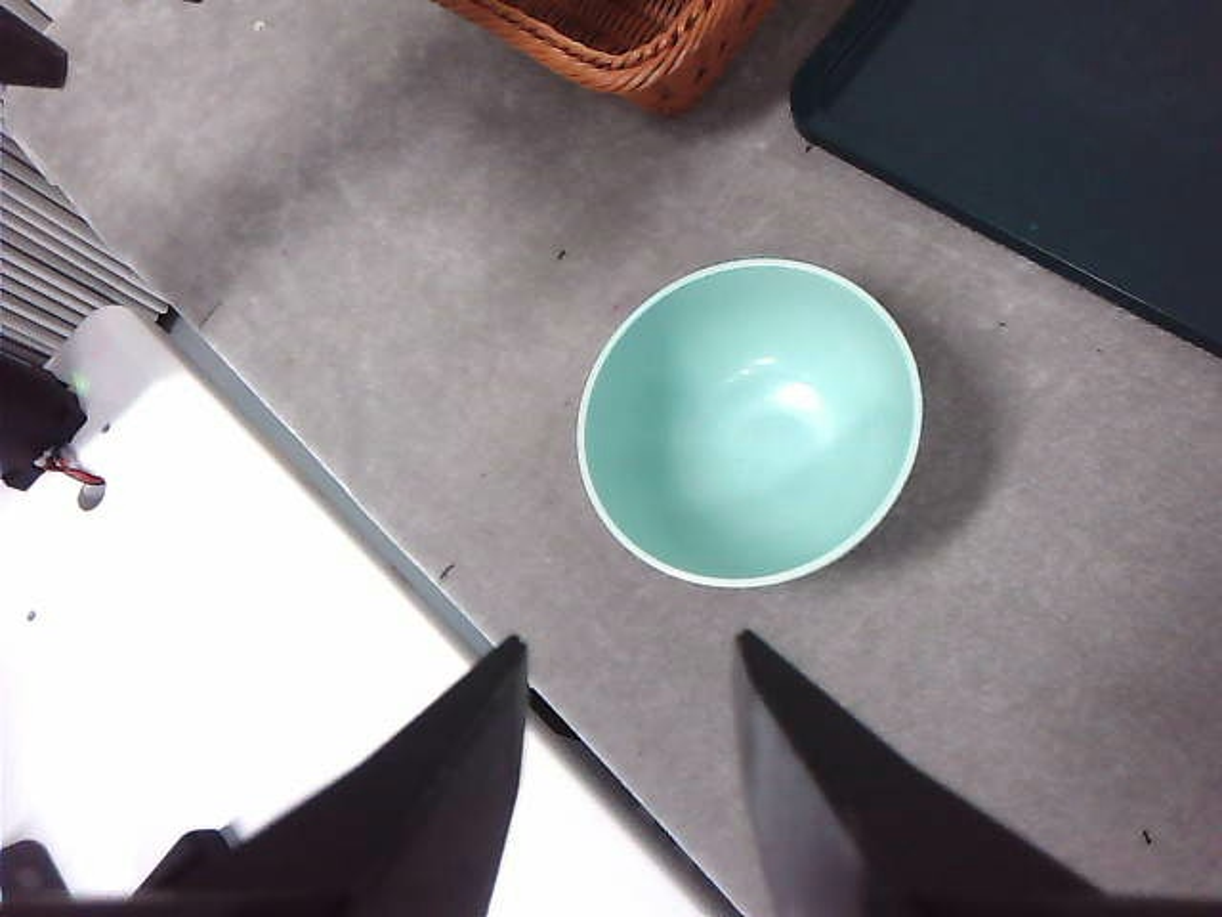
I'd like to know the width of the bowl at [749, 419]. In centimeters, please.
The physical width of the bowl at [749, 419] comes out to 12 centimeters.
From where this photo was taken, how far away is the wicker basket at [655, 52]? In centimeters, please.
The wicker basket at [655, 52] lies at roughly 35 centimeters from the camera.
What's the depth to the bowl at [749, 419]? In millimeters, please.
Along the camera's viewing axis, the bowl at [749, 419] is 351 millimeters out.
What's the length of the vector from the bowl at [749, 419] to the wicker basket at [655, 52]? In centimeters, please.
The distance from the bowl at [749, 419] to the wicker basket at [655, 52] is 15 centimeters.
